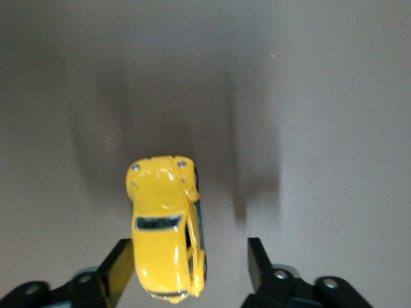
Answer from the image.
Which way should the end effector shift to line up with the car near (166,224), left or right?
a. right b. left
b
